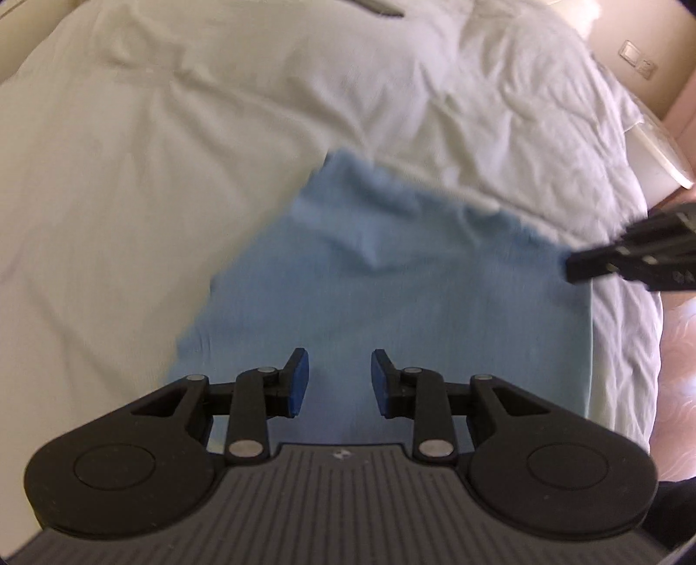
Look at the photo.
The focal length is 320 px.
> please estimate depth for the cloth at pixel (413, 304)
(A) 222 mm
(B) 133 mm
(C) 372 mm
(D) 79 mm
(A) 222 mm
> please estimate depth for the point at (530, 109)
(A) 367 mm
(B) 521 mm
(A) 367 mm
> please estimate depth for the point at (413, 57)
(A) 220 mm
(B) 454 mm
(C) 316 mm
(D) 153 mm
(C) 316 mm
> please estimate depth for the point at (463, 85)
(A) 227 mm
(B) 343 mm
(C) 151 mm
(D) 100 mm
(B) 343 mm
> please estimate depth for the point at (470, 46)
(A) 227 mm
(B) 402 mm
(C) 1262 mm
(D) 712 mm
(B) 402 mm
> please estimate depth for the point at (603, 336)
(A) 442 mm
(B) 214 mm
(C) 915 mm
(D) 1894 mm
(B) 214 mm
> Assess if the point at (357, 159) is at a larger distance from the camera than the point at (69, 343).
(A) No
(B) Yes
(B) Yes
> Q: distance between the cloth at pixel (413, 304) and the point at (530, 109)?
(A) 1078 mm
(B) 379 mm
(C) 639 mm
(B) 379 mm
